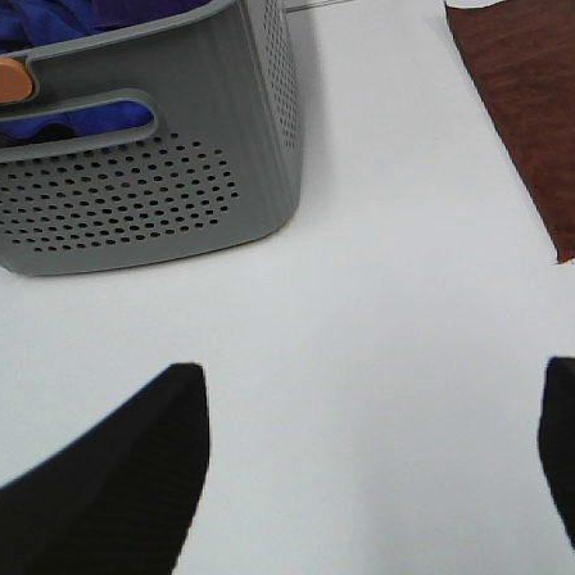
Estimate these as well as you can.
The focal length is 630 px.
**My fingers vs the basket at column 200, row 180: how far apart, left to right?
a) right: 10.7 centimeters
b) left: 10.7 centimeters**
b) left: 10.7 centimeters

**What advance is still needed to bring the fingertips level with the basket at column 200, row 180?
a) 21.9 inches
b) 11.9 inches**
b) 11.9 inches

